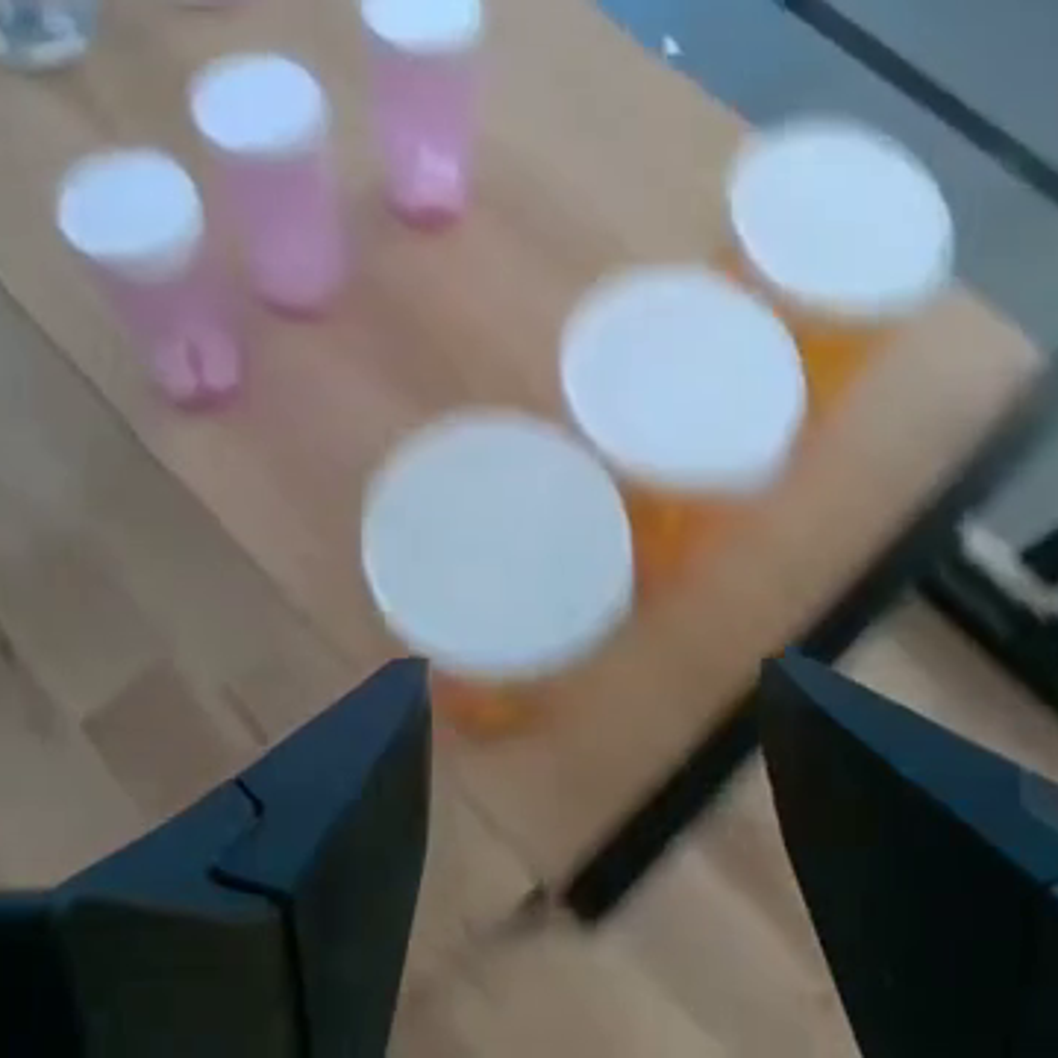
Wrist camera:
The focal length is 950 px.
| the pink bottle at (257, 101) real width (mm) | 26 |
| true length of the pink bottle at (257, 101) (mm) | 60 |
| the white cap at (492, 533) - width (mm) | 44 |
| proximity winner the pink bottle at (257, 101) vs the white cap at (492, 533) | white cap |
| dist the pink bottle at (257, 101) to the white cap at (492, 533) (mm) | 111 |
